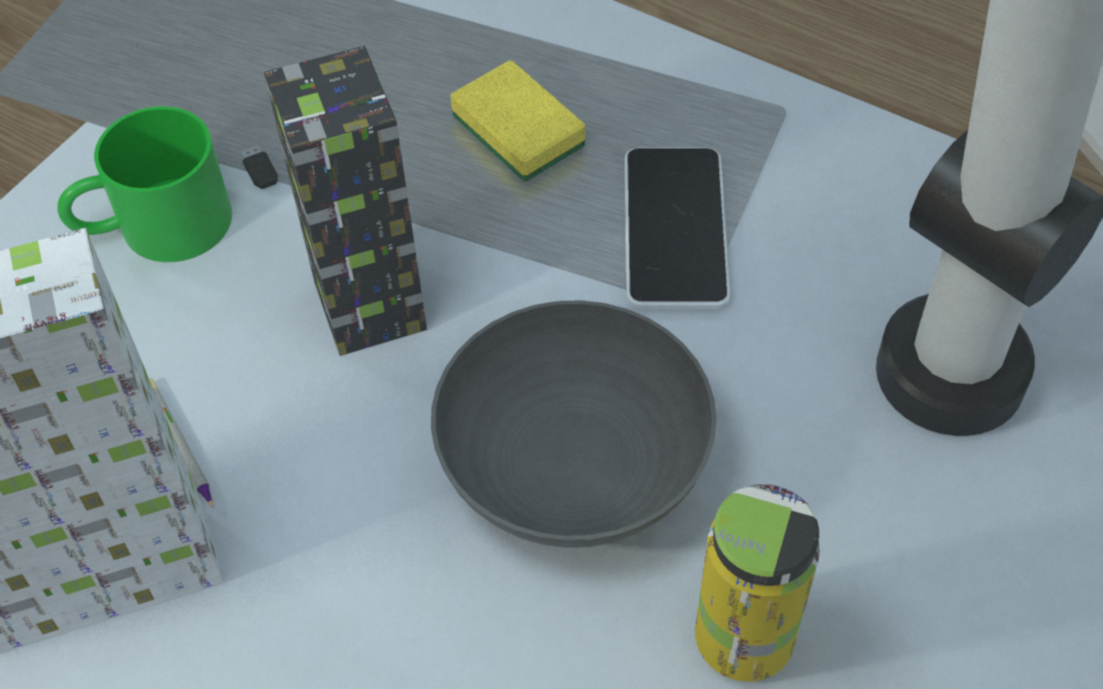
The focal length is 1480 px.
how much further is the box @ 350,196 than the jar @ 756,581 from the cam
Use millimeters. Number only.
130
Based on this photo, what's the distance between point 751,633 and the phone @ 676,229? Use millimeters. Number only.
358
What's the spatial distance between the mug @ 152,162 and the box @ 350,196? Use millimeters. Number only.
269
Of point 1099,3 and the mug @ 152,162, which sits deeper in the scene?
mug @ 152,162
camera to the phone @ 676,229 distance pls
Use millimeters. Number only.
1090
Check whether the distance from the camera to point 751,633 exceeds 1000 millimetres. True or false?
false
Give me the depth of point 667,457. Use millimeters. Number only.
970
